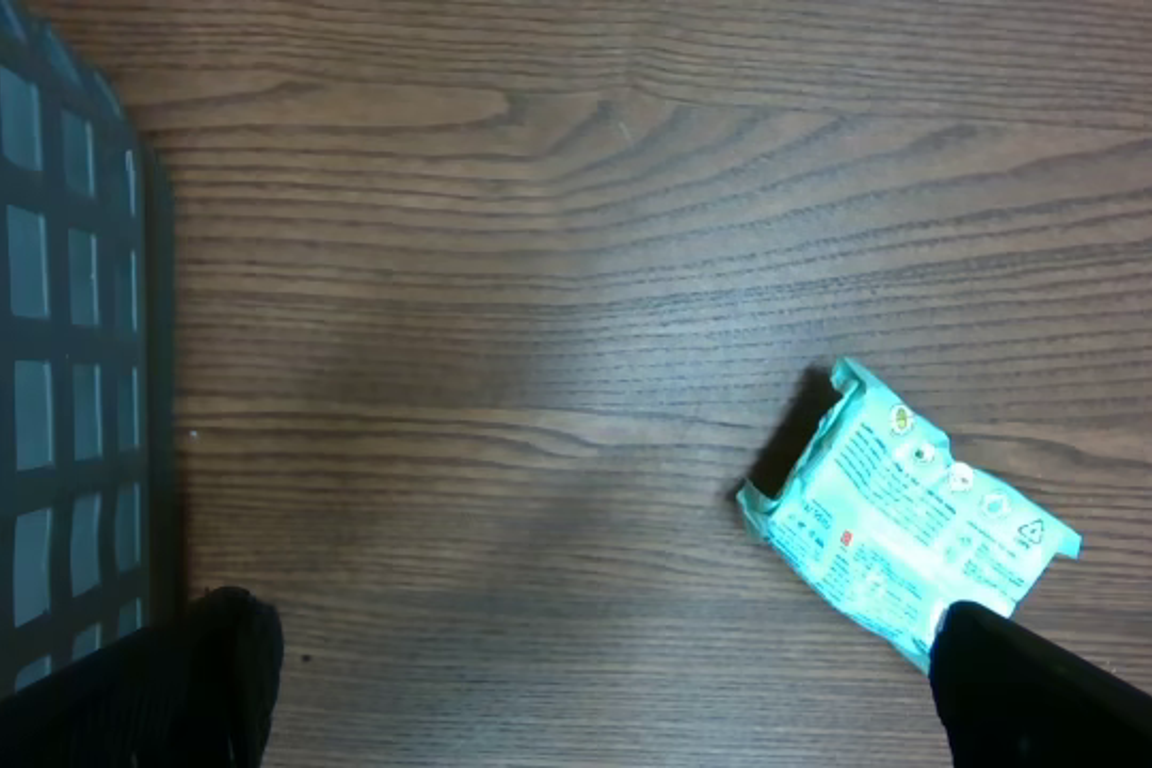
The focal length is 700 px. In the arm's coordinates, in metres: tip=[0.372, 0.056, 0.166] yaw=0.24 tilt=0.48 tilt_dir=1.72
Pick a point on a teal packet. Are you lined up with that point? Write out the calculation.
Teal packet: at (903, 532)
Spot straight below the gripper: (575, 485)
Error right in the image ≈ 0.118 m
Error up in the image ≈ -0.013 m
Image right, in the arm's axes = (cos(yaw), sin(yaw)) = (cos(0.24), sin(0.24)) = (0.971, 0.238)
Image up, in the arm's axes = (-sin(yaw), cos(yaw)) = (-0.238, 0.971)
Move = error right × image right + error up × image up = 0.118 × (0.971, 0.238) + (-0.013) × (-0.238, 0.971) = (0.118, 0.015) m
Target = tip + move = (0.372, 0.056) + (0.118, 0.015) = (0.490, 0.071) m
Length of the move = √(0.118² + 0.015²) = 0.119 m
Lined up (within 0.02 m)? 0.119 ≥ 0.02, so no
